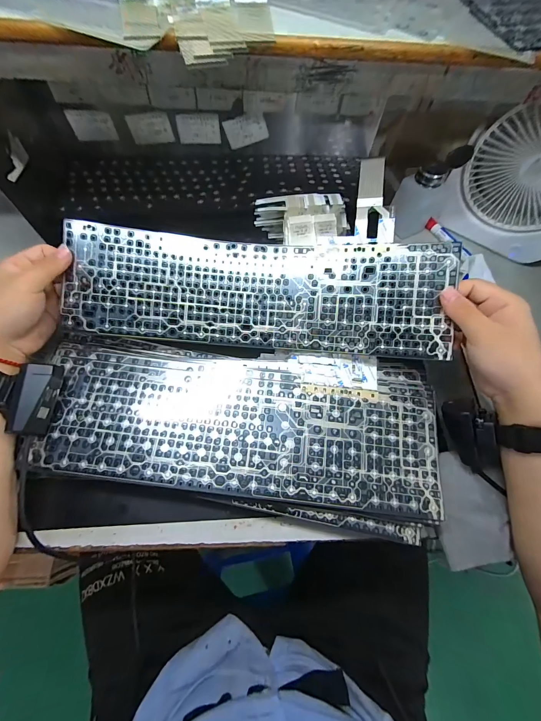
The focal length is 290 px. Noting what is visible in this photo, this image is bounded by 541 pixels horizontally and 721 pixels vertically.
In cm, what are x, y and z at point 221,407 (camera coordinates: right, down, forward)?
(-5.4, 5.1, 32.1)

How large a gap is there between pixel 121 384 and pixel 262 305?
0.598 feet

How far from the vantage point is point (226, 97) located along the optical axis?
0.40 m

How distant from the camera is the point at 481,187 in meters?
0.44

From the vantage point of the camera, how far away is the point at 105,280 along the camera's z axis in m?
0.33

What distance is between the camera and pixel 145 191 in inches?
16.80

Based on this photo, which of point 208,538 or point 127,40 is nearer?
point 127,40

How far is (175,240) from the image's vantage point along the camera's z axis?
0.34 metres

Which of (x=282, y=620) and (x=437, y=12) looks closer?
(x=437, y=12)

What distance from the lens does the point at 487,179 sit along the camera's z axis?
0.43 m

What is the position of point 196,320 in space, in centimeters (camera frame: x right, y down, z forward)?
(-8.8, -4.7, 34.6)

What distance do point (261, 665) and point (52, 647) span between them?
0.36m

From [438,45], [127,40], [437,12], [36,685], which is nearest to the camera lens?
[127,40]

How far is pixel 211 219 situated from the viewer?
1.325 feet

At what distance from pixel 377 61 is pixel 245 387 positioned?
0.31m

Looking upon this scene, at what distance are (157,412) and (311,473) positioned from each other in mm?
175

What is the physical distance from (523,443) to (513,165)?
1.222 ft

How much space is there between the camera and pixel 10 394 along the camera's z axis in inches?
11.32

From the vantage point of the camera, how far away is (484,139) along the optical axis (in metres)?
0.40

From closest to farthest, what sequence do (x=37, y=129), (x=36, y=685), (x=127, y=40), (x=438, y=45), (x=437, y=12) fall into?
(x=127, y=40), (x=438, y=45), (x=437, y=12), (x=37, y=129), (x=36, y=685)

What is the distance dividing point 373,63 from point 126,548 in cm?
49.7

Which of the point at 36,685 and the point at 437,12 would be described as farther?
the point at 36,685

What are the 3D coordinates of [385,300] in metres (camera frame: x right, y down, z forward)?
(0.126, -0.066, 0.320)
